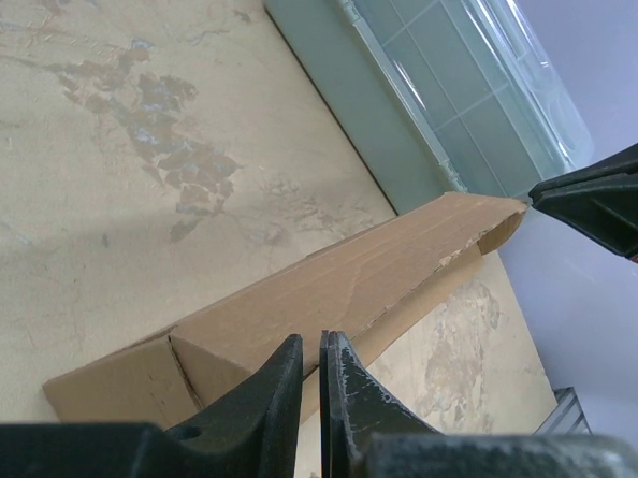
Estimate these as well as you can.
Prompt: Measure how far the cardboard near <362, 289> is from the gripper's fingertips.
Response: 4.9 cm

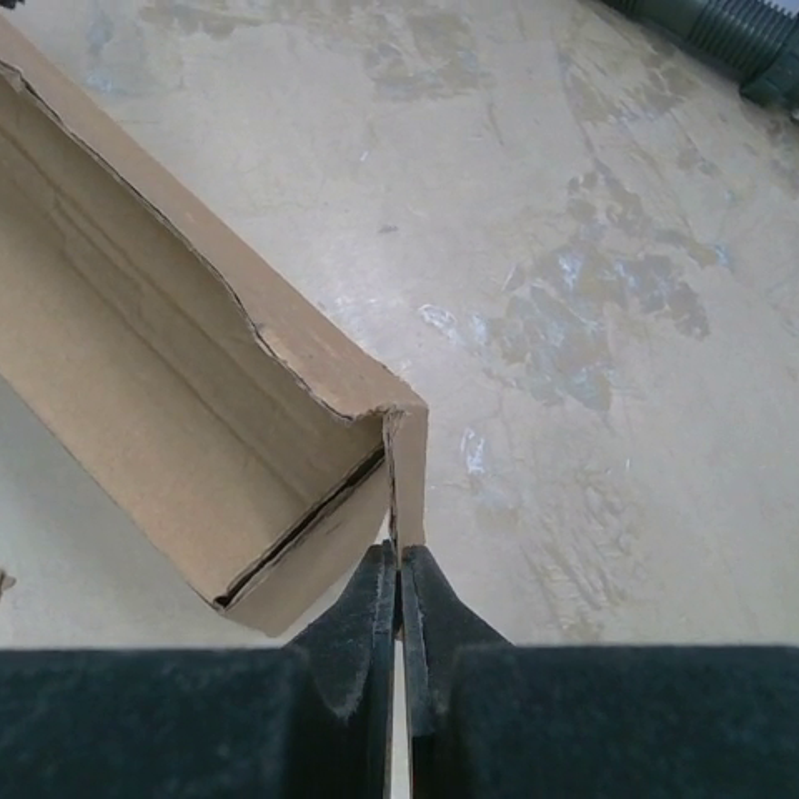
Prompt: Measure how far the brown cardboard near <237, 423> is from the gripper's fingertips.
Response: 4.5 cm

